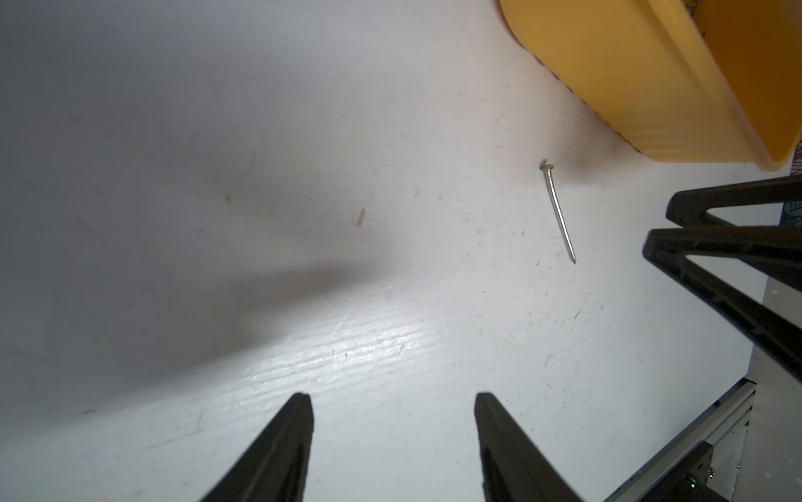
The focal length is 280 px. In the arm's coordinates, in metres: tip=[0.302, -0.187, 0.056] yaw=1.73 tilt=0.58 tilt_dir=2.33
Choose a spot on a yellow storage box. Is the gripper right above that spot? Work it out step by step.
Yellow storage box: pixel (689, 75)
Spot straight below the gripper: (353, 347)
Offset right in the image ≈ 0.126 m
Offset up in the image ≈ 0.111 m
Image right, in the arm's axes = (cos(yaw), sin(yaw)) = (cos(1.73), sin(1.73)) = (-0.159, 0.987)
Image up, in the arm's axes = (-sin(yaw), cos(yaw)) = (-0.987, -0.159)
Move = offset right * image right + offset up * image up = 0.126 * (-0.159, 0.987) + 0.111 * (-0.987, -0.159) = (-0.130, 0.107) m
Goal = tip + move = (0.302, -0.187) + (-0.130, 0.107) = (0.172, -0.080) m
Distance to move = sqrt((-0.130)^2 + 0.107^2) = 0.168 m
Lined up (within 0.02 m)? 0.168 >= 0.02, so no
